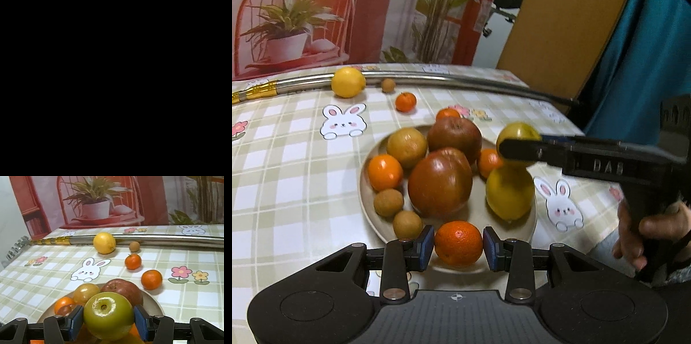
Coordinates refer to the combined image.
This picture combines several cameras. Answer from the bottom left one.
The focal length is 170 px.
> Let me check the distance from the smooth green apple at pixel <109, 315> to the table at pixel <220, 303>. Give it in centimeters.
19.7 centimeters
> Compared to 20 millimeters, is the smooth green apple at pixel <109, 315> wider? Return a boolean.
true
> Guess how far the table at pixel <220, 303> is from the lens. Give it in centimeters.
22.3 centimeters
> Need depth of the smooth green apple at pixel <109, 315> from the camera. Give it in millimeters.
127 millimeters
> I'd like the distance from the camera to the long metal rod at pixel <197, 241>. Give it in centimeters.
35.0 centimeters
